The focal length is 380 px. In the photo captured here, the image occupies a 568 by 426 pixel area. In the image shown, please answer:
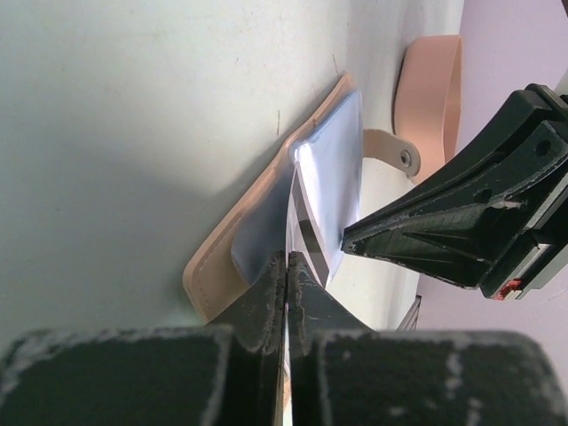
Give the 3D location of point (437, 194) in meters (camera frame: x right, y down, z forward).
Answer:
(0.081, -0.010, 0.201)

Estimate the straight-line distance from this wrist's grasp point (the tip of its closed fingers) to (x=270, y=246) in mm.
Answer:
15

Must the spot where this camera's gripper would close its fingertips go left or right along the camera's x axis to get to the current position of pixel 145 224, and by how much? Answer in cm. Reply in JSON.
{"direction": "left", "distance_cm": 3.9}

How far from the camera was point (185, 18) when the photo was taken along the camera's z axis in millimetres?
106

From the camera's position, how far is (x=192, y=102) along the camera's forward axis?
113mm

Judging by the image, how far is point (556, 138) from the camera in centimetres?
16.1

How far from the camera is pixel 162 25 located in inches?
3.91

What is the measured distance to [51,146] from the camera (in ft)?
0.260

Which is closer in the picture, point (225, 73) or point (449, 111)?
point (225, 73)

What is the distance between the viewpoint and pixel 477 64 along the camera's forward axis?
0.726m

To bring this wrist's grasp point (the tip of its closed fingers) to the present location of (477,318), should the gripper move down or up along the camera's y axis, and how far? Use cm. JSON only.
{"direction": "down", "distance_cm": 19.3}

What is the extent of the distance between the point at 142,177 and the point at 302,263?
2.28 inches

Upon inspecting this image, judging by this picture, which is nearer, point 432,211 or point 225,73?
point 225,73

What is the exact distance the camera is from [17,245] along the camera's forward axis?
3.02 inches

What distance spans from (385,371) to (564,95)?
22.0cm

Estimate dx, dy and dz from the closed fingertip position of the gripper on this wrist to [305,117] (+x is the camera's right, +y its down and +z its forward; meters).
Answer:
(0.009, -0.064, 0.033)

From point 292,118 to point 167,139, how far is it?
2.99 inches

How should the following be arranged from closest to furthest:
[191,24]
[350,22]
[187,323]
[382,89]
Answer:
[191,24] < [187,323] < [350,22] < [382,89]

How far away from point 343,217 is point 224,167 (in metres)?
0.110

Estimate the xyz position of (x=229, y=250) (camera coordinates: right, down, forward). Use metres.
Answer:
(-0.020, 0.014, 0.137)

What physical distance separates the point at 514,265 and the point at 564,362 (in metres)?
0.684

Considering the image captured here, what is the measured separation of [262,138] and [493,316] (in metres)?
0.763

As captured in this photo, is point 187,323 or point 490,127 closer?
point 187,323

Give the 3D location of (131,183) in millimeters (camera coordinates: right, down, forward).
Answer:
(-39, -8, 99)

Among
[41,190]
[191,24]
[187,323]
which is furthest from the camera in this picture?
[187,323]

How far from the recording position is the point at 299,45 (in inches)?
6.54

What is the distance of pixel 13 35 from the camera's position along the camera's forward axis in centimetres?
7.0
